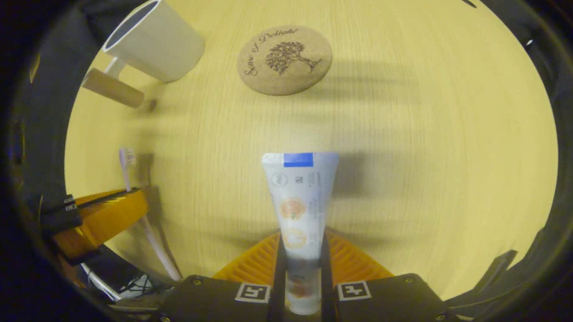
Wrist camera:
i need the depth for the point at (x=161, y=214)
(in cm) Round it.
About 17 centimeters.
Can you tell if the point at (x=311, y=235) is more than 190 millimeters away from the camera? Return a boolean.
False
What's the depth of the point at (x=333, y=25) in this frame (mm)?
155 millimeters.
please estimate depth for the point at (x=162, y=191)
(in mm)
166 millimeters.
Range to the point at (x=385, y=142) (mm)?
That's 139 millimeters.
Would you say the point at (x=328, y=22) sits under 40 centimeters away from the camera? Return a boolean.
True
